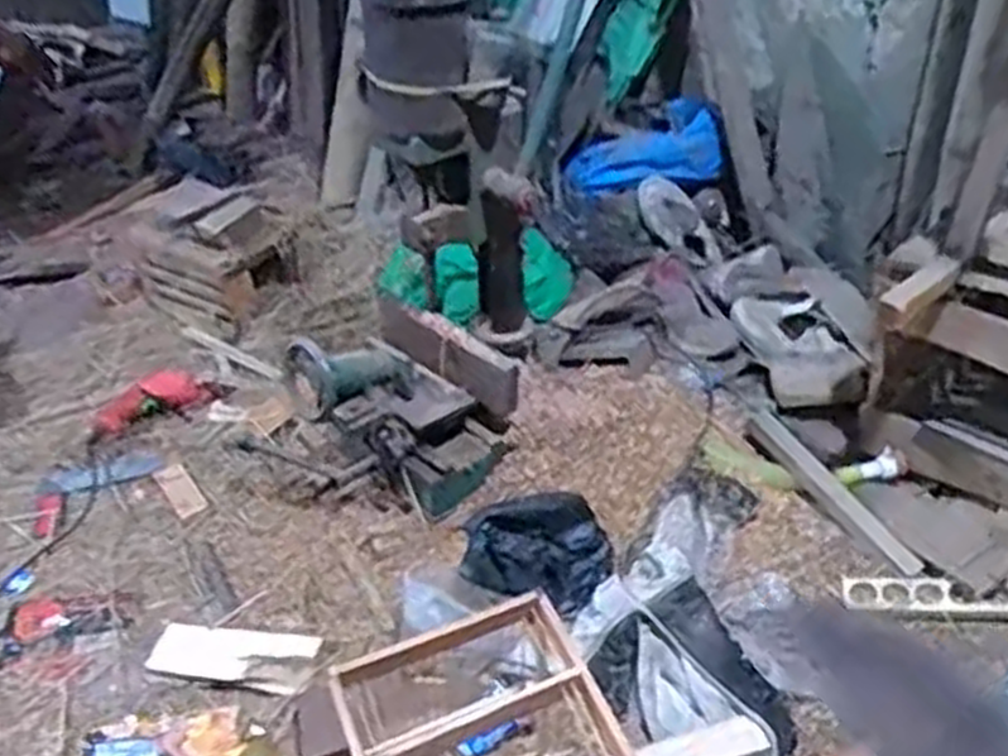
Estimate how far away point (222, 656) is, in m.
1.288
